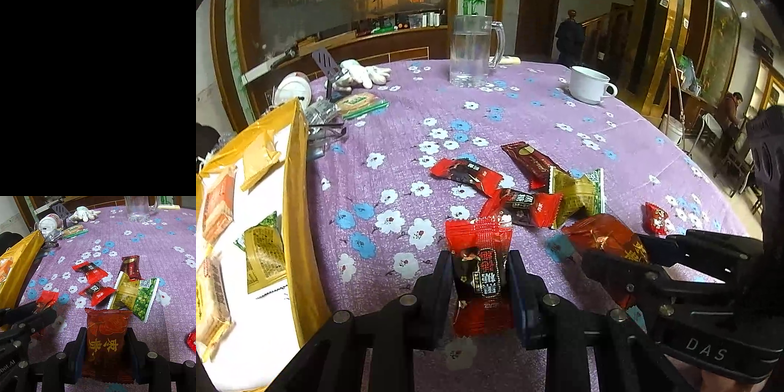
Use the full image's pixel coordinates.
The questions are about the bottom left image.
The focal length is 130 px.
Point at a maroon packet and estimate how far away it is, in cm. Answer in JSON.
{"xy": [130, 267], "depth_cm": 19.4}
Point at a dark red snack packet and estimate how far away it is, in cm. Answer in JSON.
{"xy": [106, 338], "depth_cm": 10.1}
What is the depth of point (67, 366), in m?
0.071
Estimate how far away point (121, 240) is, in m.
0.293
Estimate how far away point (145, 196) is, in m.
0.301
